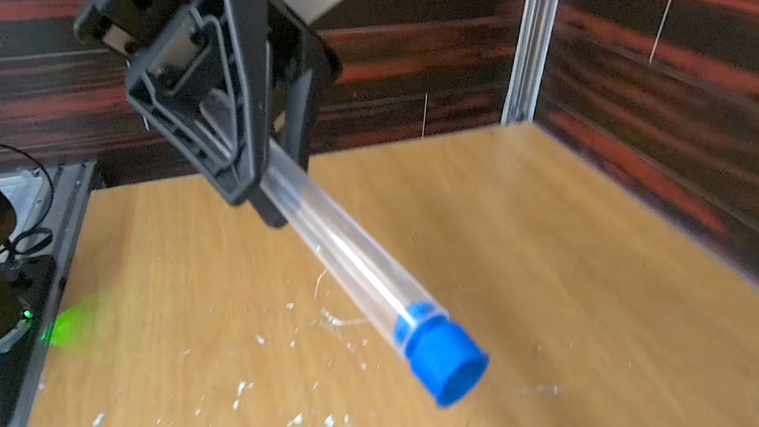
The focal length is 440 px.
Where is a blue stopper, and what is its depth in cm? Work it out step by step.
Position in the image: (445, 356)
Endpoints: (414, 373), (461, 328)
Apparent size = √((461 - 414)² + (373 - 328)²) = 65 px
Physical size ≈ 1.5 cm
Distance from the camera = focal length · physical size / apparent size = 440 · 1.5 / 65 = 10.2 cm
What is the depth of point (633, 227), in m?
0.57
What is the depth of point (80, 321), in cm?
44.3
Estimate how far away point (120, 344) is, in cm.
42.1
